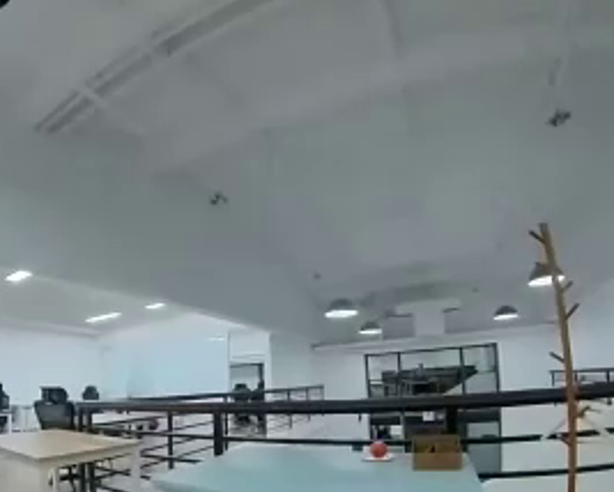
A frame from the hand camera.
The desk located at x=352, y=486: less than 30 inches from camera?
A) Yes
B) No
B)

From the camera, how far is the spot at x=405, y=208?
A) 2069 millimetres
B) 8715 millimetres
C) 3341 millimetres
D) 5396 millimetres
D)

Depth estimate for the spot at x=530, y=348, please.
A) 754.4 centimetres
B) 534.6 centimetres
A)

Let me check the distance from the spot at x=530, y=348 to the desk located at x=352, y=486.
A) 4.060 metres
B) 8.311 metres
B)

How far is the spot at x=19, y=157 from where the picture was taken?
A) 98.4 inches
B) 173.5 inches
A)

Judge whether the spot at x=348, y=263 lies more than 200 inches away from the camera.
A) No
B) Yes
B)

